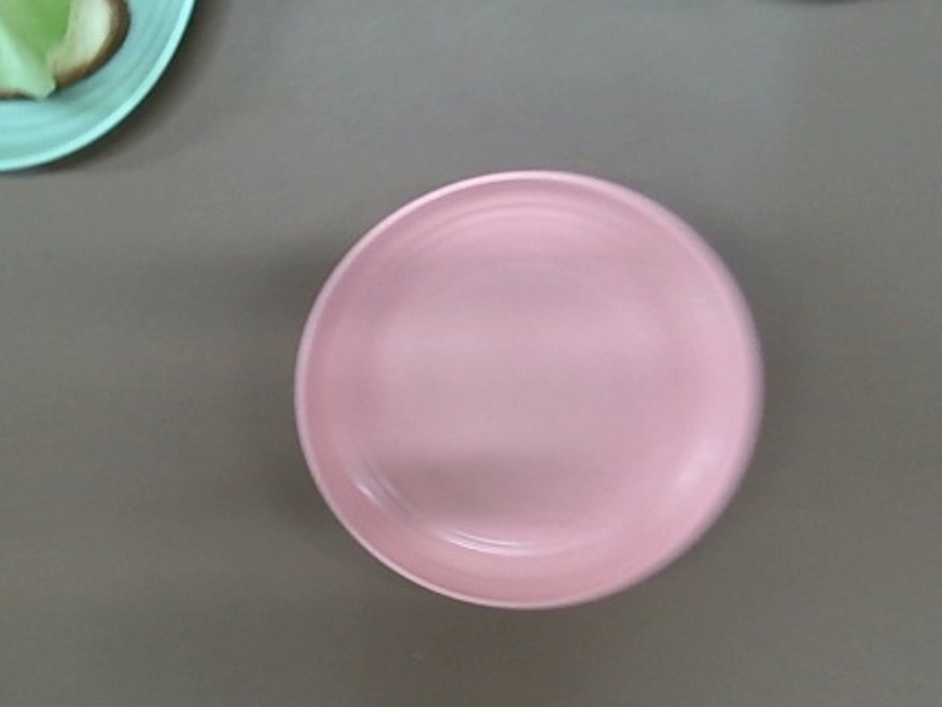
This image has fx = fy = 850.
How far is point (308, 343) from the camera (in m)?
0.36
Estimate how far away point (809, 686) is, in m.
0.44
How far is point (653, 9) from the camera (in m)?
0.34
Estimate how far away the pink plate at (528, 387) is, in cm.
36.5
